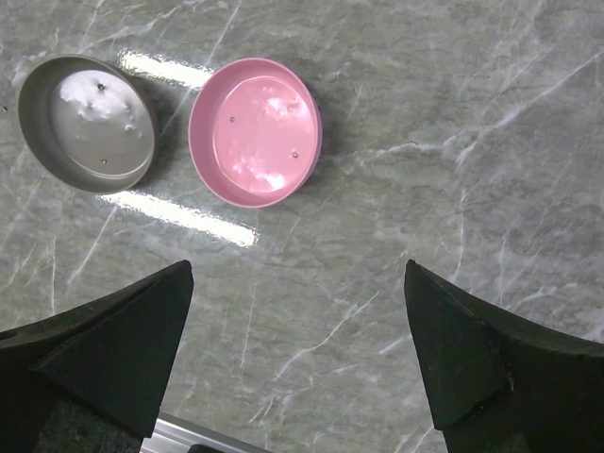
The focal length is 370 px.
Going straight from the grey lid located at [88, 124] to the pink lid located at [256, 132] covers 152 mm.
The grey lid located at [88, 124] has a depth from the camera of 322 mm.
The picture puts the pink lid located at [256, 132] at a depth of 305 mm.
